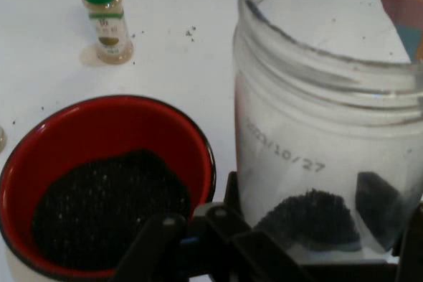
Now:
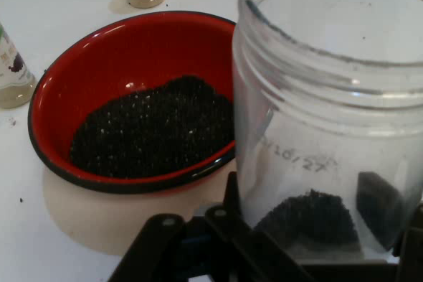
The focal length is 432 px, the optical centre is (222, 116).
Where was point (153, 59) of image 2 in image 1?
[113, 133]
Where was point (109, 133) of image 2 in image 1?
[65, 220]
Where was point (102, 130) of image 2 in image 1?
[60, 216]
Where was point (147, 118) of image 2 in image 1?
[100, 206]
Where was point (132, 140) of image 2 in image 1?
[87, 225]
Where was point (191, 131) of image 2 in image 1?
[138, 219]
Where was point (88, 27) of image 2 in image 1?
[58, 79]
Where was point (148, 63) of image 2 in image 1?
[109, 136]
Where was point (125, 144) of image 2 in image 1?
[79, 229]
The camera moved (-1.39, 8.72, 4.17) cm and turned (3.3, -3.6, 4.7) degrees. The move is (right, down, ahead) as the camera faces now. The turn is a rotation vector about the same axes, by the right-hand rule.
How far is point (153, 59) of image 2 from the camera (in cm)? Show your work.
In image 1: (113, 133)
Lens distortion: small
Corrected for the turn = (113, 133) rotated by (-3.3, 3.6, -4.7) degrees = (144, 165)
Parallax in y = 165 - 59 = 106 px
Pixels from centre = 165 - 116 = 49 px
Depth = (focal length · move down - pixels from centre · move ahead) / parallax = (432 · 8.72 - 49 · 4.17) / 106 = (3767.04 - 204.33) / 106 = 3562.71 / 106 = 33.6 cm
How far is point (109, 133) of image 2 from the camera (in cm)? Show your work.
In image 1: (65, 220)
Lens distortion: small
Corrected for the turn = (65, 220) rotated by (-3.3, 3.6, -4.7) degrees = (103, 256)
Parallax in y = 256 - 133 = 123 px
Pixels from centre = 256 - 116 = 140 px
Depth = (focal length · move down - pixels from centre · move ahead) / parallax = (432 · 8.72 - 140 · 4.17) / 123 = (3767.04 - 583.8) / 123 = 3183.24 / 123 = 25.9 cm
